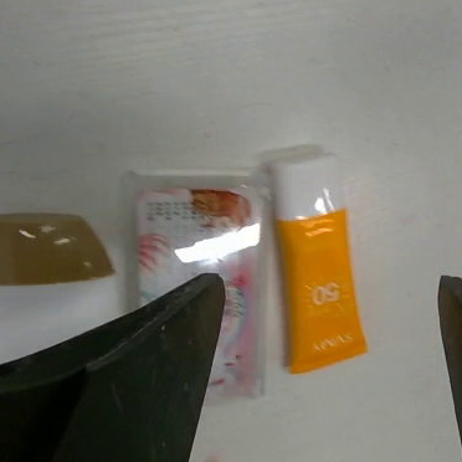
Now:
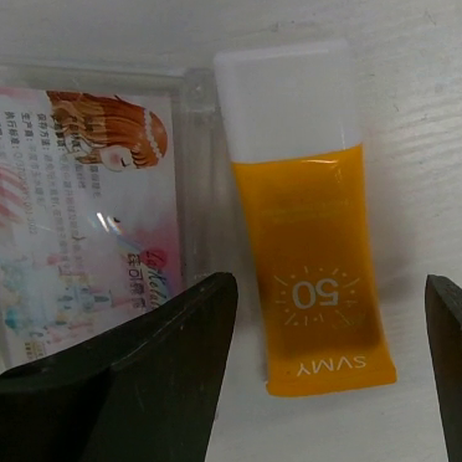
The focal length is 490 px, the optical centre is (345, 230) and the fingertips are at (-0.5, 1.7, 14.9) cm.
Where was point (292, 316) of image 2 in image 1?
[312, 309]
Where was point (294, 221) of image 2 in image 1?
[316, 251]
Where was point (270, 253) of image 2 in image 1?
[302, 271]
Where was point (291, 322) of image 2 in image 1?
[311, 314]
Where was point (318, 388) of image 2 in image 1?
[322, 361]
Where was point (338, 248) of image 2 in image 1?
[337, 265]
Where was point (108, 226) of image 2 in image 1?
[215, 265]
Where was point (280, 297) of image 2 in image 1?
[306, 298]
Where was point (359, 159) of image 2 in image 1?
[344, 216]
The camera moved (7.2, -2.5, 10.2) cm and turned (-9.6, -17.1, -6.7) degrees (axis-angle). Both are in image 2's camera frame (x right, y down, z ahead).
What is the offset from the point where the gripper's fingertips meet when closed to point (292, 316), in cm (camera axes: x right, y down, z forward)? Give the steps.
Same point in image 1: (312, 309)
Lens distortion: small
Without the rotation = (312, 309) rotated by (9.6, 17.1, 6.7) degrees = (455, 231)
Parallax in x = 455 - 292 = 163 px
Pixels from centre = 455 - 345 = 110 px
Depth = (focal length * move right - pixels from centre * move ahead) / parallax = (490 * 7.2 - 110 * 10.2) / 163 = (3528 - 1122) / 163 = 2406 / 163 = 14.8 cm
Right of the camera = (x - centre x) * depth / focal length = (292 - 345) * 14.8 / 490 = -1.6 cm
Down from the camera = (y - centre y) * depth / focal length = (316 - 230) * 14.8 / 490 = 2.6 cm
From the fingertips = (right, down, depth) - fingertips = (-1.6, 2.6, 14.8) - (-0.5, 1.7, 14.9) = (-1.1, 0.9, -0.1) cm
Would closing now pinch that exact spot? yes
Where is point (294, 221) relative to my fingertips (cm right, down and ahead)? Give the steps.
Same point in image 1: (316, 251)
Lens distortion: small
Without the rotation = (316, 251) rotated by (9.6, 17.1, 6.7) degrees = (468, 173)
Parallax in x = 468 - 294 = 174 px
Pixels from centre = 468 - 345 = 123 px
Depth = (focal length * move right - pixels from centre * move ahead) / parallax = (490 * 7.2 - 123 * 10.2) / 174 = (3528 - 1254.6) / 174 = 2273.4 / 174 = 13.1 cm
Right of the camera = (x - centre x) * depth / focal length = (294 - 345) * 13.1 / 490 = -1.4 cm
Down from the camera = (y - centre y) * depth / focal length = (221 - 230) * 13.1 / 490 = -0.2 cm
From the fingertips = (right, down, depth) - fingertips = (-1.4, -0.2, 13.1) - (-0.5, 1.7, 14.9) = (-0.9, -1.9, -1.8) cm
Would closing now pinch that exact spot? no
